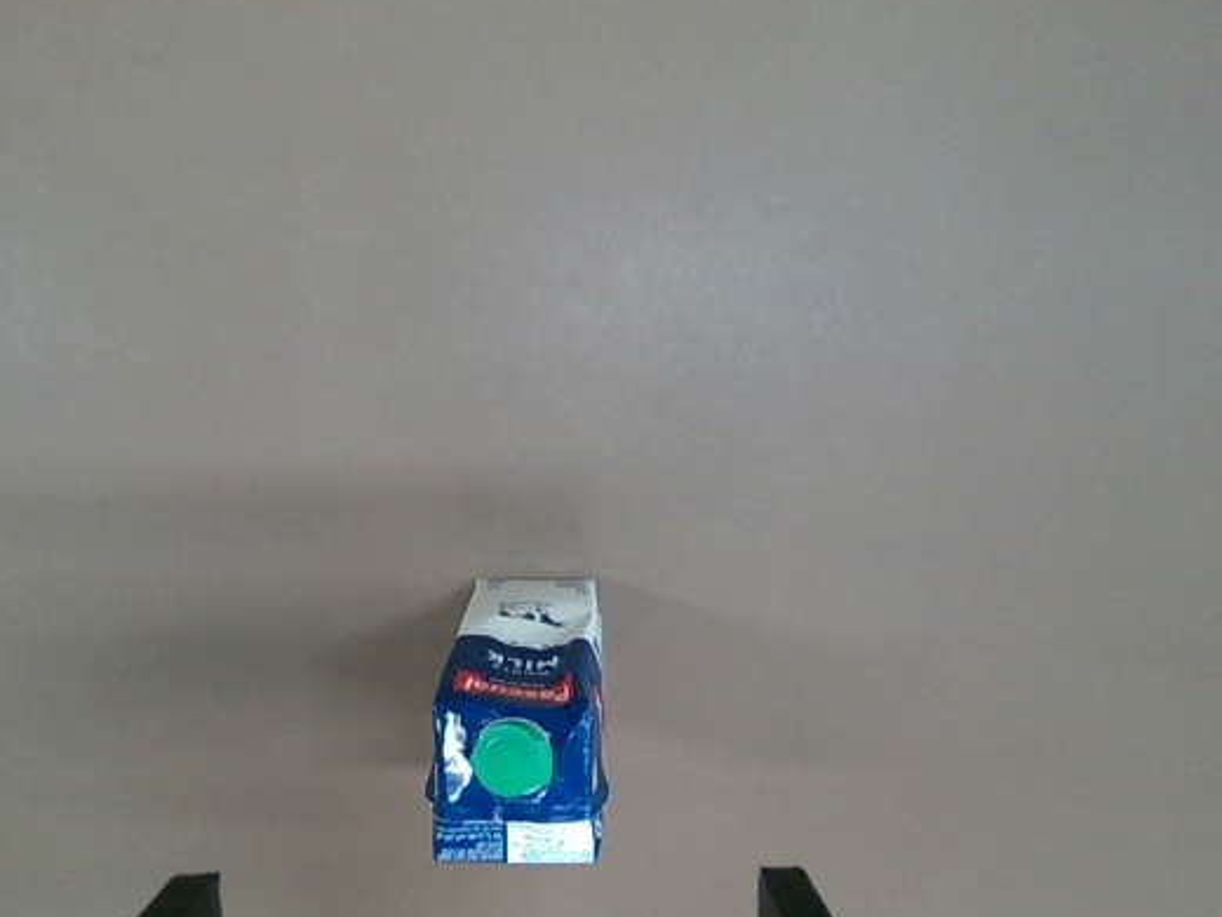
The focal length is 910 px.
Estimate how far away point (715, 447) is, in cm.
55.5
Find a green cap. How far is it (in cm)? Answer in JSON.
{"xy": [511, 760], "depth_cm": 37.8}
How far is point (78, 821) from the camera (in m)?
0.608
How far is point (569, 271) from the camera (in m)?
0.536
